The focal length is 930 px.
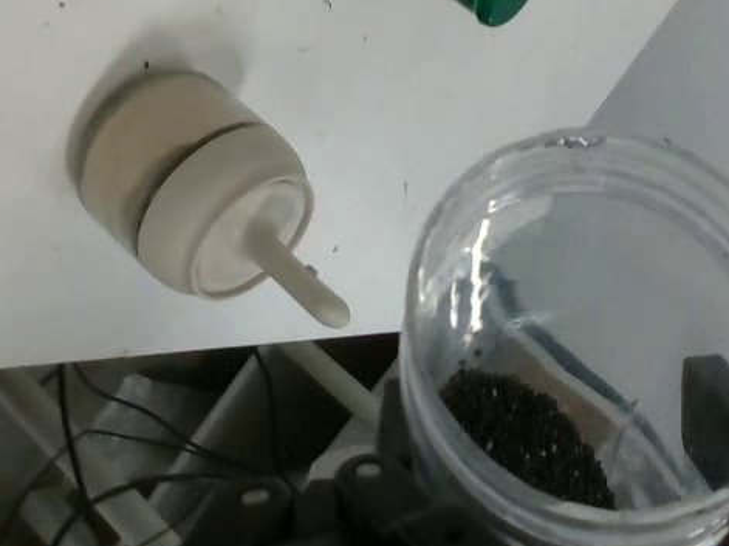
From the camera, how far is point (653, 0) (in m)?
0.80

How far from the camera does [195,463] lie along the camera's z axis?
1548 mm

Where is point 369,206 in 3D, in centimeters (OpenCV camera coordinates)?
(0.3, -4.7, 65.8)

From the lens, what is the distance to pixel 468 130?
0.70 meters

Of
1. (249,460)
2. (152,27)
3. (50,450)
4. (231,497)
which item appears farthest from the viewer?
(249,460)

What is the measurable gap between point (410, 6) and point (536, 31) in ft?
0.56

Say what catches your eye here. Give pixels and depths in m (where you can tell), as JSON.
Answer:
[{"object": "beige container", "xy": [191, 206], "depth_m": 0.375}, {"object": "jar", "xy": [612, 344]}, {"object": "table", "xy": [6, 17], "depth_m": 0.347}]

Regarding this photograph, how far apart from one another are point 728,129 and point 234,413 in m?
0.86

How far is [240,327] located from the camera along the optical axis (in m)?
0.64

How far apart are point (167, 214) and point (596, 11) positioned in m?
0.47

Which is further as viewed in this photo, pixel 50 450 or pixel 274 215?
pixel 50 450

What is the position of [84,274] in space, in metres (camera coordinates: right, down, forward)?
(-0.139, 0.001, 0.474)

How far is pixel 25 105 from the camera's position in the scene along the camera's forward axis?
0.38 metres

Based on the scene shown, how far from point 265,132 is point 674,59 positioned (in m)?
0.80

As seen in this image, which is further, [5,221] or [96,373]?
[96,373]

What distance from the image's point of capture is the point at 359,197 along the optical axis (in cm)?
63.8

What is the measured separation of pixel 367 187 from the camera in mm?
637

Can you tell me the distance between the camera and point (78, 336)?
1.657 feet
